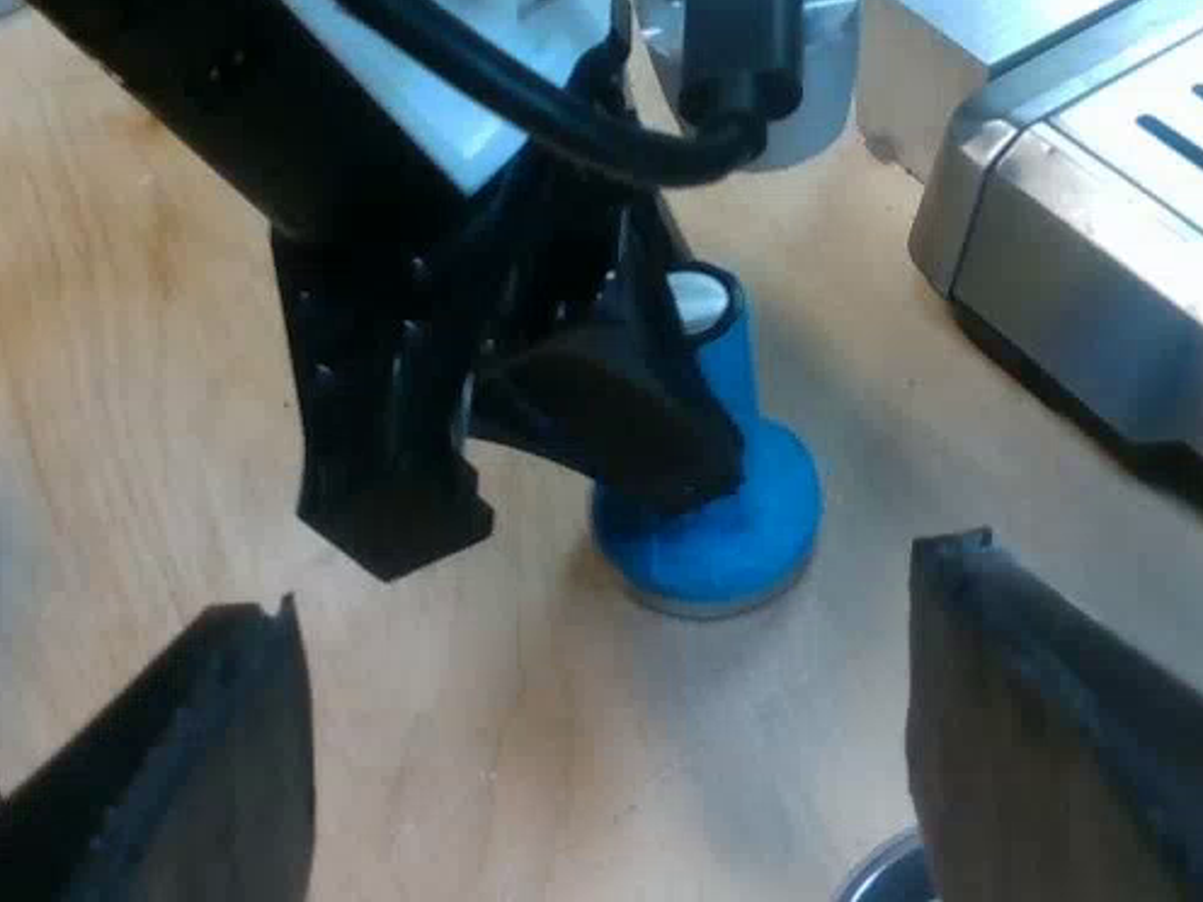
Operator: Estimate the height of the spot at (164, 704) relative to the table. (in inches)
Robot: 7.3 inches.
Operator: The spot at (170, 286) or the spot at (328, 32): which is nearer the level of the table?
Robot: The spot at (170, 286).
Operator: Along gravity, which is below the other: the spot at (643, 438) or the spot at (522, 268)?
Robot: The spot at (643, 438).
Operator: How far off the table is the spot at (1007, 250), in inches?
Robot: 1.5 inches.
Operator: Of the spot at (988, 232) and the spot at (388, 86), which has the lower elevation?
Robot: The spot at (988, 232).
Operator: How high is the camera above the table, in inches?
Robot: 10.7 inches.
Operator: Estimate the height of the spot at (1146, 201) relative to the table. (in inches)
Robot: 2.2 inches.
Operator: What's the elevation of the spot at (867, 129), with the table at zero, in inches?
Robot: 0.0 inches.
